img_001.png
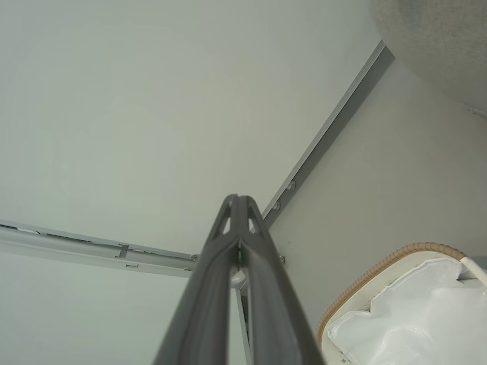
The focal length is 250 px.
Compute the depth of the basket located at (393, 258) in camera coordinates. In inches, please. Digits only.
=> 13.5
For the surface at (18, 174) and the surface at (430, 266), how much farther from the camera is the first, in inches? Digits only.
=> 9.7
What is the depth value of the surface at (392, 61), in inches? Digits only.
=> 23.4
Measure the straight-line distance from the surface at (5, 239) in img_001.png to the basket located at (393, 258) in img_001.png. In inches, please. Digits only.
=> 34.6
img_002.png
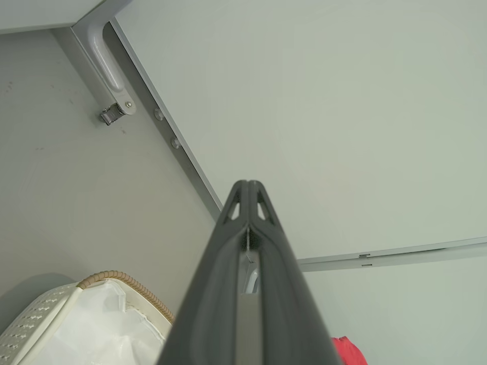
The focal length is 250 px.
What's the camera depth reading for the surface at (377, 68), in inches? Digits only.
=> 19.2
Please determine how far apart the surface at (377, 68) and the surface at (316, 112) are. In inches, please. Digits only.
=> 5.8
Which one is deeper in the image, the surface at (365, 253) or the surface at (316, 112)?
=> surface at (365, 253)
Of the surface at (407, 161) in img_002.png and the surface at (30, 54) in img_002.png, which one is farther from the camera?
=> surface at (407, 161) in img_002.png
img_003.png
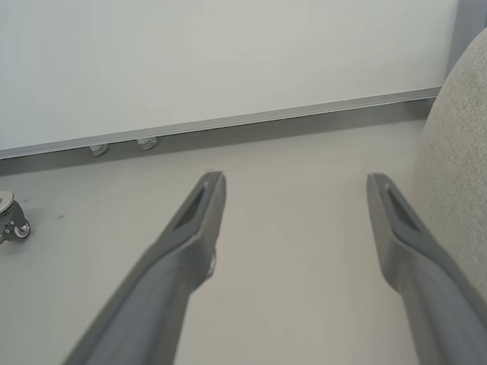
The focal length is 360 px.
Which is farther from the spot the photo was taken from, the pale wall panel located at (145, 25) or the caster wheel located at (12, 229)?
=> caster wheel
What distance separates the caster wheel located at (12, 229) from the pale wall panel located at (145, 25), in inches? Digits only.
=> 14.4
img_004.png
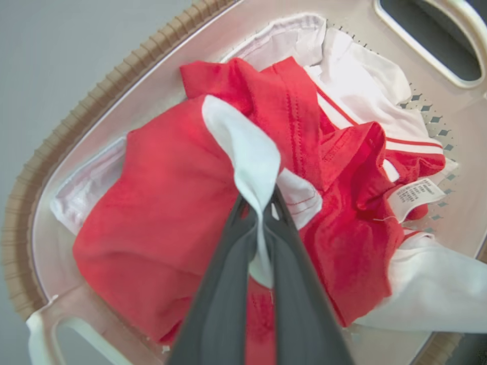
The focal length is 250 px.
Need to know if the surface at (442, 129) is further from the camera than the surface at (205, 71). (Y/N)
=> Y.
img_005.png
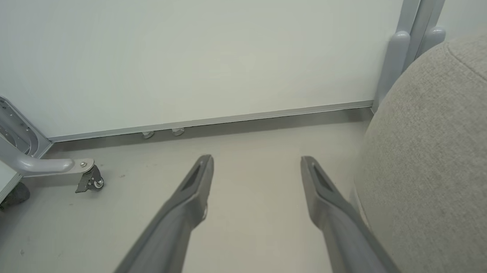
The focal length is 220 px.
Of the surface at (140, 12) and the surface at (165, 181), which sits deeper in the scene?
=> surface at (165, 181)
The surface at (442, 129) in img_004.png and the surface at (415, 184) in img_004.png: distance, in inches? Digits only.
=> 2.9
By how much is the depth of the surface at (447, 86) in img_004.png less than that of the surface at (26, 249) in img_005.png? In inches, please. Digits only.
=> 11.0
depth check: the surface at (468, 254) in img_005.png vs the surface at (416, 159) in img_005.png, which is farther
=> surface at (416, 159) in img_005.png
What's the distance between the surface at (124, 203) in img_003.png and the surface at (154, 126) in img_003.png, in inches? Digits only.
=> 5.2
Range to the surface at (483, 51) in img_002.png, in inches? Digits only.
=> 16.7
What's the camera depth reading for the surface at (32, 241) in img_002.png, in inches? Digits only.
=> 14.8
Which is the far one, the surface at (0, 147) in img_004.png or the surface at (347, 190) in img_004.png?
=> surface at (0, 147) in img_004.png
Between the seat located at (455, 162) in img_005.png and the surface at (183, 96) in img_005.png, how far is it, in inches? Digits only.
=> 18.7
